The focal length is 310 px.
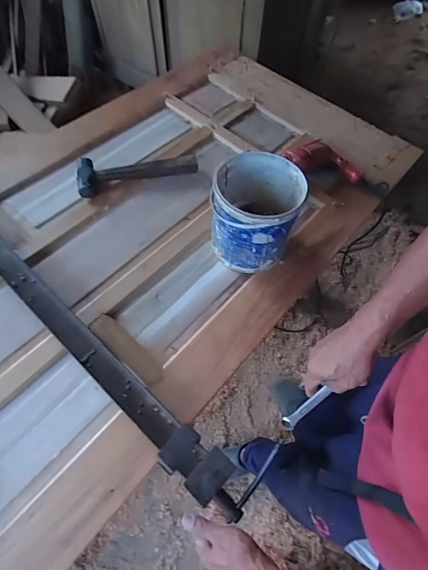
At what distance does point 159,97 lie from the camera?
3.424 ft

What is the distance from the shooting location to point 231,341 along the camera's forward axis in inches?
24.28

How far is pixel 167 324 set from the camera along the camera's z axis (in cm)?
65.3

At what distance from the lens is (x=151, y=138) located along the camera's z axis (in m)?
0.924

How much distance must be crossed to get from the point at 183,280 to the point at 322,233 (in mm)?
375

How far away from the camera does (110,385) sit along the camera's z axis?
0.555 m

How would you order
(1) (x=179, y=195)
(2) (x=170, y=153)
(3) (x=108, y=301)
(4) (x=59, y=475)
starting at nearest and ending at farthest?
1. (4) (x=59, y=475)
2. (3) (x=108, y=301)
3. (1) (x=179, y=195)
4. (2) (x=170, y=153)

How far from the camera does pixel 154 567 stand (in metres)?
1.016

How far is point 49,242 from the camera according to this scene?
72.8 cm

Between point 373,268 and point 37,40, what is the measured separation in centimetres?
237.4

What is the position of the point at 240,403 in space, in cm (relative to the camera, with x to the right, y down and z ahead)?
(10.6, 46.8, 123.9)

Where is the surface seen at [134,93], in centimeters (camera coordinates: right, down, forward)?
(-25.4, -61.3, 100.8)

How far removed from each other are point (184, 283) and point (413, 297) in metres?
0.449

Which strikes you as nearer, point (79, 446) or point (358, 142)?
point (79, 446)

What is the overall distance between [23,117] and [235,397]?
5.448 feet

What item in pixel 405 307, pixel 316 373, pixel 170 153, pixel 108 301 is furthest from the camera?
pixel 170 153

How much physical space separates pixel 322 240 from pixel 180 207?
36.4 centimetres

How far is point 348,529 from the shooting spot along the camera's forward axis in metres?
0.504

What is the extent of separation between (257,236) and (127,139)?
1.812 feet

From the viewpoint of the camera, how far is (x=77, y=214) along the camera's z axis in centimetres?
76.8

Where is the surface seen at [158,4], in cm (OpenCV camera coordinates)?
(-27.7, -139.8, 156.9)

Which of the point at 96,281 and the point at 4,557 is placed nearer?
the point at 4,557

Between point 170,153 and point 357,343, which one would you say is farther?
point 170,153
